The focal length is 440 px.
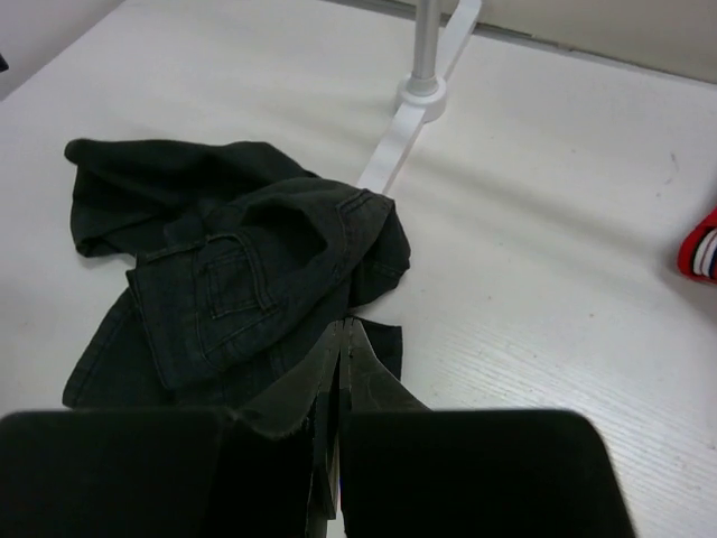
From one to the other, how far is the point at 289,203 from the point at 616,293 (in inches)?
11.59

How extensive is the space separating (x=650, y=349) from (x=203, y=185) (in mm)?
445

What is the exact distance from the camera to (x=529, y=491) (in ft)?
0.099

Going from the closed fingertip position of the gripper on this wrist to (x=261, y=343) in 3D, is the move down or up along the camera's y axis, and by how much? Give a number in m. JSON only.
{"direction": "down", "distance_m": 0.031}

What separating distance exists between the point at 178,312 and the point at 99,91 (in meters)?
0.457

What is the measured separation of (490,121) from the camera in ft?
1.656

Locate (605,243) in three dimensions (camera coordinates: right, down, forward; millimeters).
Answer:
(230, -27, 414)

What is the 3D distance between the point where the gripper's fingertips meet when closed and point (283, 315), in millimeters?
168

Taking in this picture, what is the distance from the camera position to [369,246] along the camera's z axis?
1.147ft

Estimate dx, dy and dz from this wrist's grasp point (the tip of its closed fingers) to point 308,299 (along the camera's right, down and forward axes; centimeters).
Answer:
(-3.1, 0.0, 15.7)

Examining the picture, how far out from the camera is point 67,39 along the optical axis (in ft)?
2.271

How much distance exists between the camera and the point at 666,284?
388mm

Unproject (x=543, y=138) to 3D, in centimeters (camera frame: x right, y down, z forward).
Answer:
(20.1, -14.7, 48.4)

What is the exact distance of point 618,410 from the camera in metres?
0.343

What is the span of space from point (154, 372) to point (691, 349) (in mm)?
451

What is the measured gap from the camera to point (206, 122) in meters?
0.557

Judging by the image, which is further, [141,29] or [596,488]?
[141,29]

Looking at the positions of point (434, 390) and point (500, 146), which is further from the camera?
point (500, 146)

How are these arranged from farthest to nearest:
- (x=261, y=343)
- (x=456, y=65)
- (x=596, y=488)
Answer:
(x=456, y=65)
(x=261, y=343)
(x=596, y=488)

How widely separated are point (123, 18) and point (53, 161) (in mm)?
304

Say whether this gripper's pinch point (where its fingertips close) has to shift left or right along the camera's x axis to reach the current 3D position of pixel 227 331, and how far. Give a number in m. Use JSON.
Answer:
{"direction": "left", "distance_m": 0.090}

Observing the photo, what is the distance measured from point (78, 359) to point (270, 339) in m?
0.195

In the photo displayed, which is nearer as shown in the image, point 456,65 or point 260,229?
point 260,229

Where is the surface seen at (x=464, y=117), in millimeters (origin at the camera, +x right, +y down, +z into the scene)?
(120, -180, 512)

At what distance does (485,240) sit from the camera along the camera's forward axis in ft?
1.410

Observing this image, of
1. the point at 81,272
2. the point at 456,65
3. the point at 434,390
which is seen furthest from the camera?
the point at 456,65

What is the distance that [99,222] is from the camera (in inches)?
18.53
